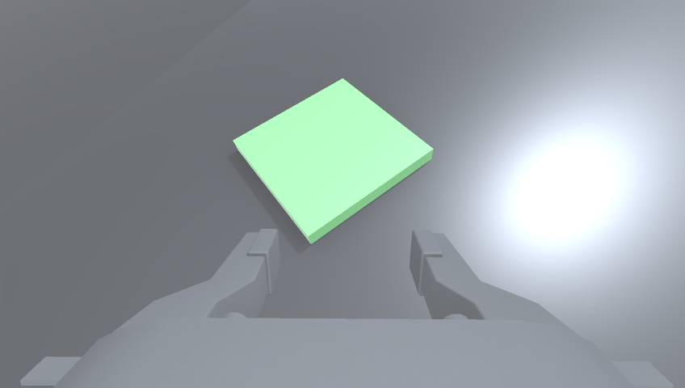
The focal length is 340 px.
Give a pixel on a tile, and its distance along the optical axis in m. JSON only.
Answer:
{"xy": [331, 157], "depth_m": 0.175}

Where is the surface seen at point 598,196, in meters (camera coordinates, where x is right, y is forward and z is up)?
(0.119, 0.156, -0.001)

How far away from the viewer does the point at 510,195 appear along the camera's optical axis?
16.1 cm

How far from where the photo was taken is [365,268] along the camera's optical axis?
5.82 inches

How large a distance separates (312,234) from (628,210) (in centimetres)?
14.2

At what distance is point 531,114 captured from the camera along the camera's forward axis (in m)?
0.188

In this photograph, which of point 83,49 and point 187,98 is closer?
point 187,98

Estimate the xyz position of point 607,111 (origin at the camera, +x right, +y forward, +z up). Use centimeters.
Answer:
(14.5, 18.4, 4.5)

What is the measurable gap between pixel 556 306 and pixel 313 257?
0.330 feet

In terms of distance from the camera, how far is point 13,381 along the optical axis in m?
0.136

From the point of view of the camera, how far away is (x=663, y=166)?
0.161m

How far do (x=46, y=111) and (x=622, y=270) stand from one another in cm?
222.3

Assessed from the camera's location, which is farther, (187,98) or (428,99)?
(187,98)

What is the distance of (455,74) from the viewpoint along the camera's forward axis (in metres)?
0.213

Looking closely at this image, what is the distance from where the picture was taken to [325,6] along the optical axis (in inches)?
10.81

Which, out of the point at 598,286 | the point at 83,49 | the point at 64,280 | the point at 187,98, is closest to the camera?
the point at 598,286

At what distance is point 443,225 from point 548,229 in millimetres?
45

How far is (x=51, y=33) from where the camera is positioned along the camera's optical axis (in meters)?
2.092
